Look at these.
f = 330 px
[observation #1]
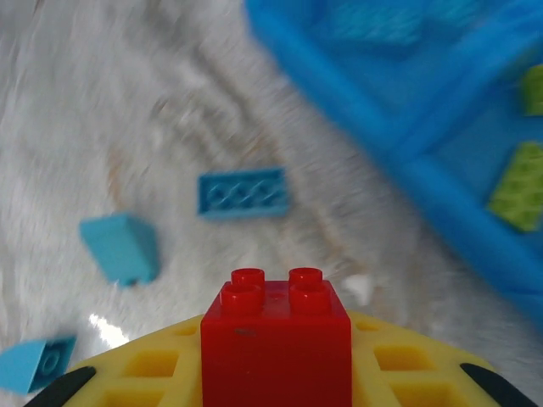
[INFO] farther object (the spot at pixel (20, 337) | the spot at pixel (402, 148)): spot at pixel (20, 337)
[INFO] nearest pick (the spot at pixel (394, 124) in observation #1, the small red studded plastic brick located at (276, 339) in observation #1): small red studded plastic brick located at (276, 339) in observation #1
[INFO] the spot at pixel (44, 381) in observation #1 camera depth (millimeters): 213
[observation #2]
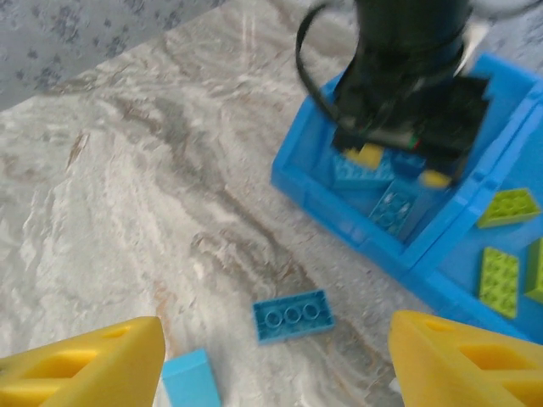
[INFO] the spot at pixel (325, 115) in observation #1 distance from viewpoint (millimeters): 273
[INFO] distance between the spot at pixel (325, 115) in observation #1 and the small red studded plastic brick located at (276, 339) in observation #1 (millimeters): 231
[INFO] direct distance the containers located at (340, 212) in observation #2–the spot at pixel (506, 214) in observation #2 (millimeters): 192
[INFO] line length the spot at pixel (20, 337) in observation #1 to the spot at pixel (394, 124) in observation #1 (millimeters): 298
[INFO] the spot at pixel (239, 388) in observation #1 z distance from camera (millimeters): 70
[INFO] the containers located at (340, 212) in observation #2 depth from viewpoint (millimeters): 291
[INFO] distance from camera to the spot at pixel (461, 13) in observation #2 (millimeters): 157
